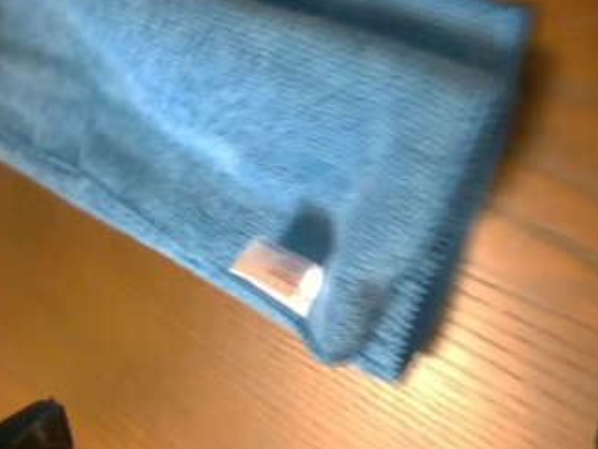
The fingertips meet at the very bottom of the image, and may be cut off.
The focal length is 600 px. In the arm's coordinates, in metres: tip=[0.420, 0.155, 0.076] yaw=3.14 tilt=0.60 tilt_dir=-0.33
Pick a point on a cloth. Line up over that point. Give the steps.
Cloth: pixel (240, 91)
Spot straight below the gripper: (496, 290)
Gap right in the image ~ -0.076 m
Gap up in the image ~ 0.053 m
Image right, in the arm's axes = (cos(yaw), sin(yaw)) = (cos(3.14), sin(3.14)) = (-1.000, 0.002)
Image up, in the arm's axes = (-sin(yaw), cos(yaw)) = (-0.002, -1.000)
Move = gap right * image right + gap up * image up = -0.076 * (-1.000, 0.002) + 0.053 * (-0.002, -1.000) = (0.076, -0.053) m
New position = tip + move = (0.420, 0.155) + (0.076, -0.053) = (0.496, 0.102) m
Distance to move = sqrt(0.076**2 + (-0.053)**2) = 0.093 m
Lined up already (within 0.02 m)? 0.093 >= 0.02, so no
